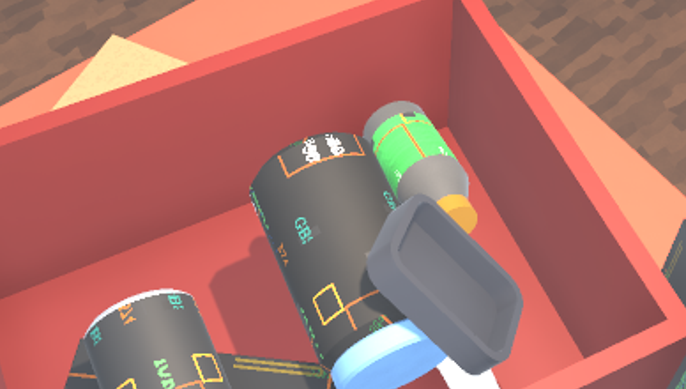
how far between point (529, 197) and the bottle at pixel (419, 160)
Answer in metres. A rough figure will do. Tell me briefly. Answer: It comes to 0.09 m.
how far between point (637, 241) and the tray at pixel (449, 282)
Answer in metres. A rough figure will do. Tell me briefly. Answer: It comes to 0.11 m.
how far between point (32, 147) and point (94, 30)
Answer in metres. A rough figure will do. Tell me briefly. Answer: It comes to 1.26 m.
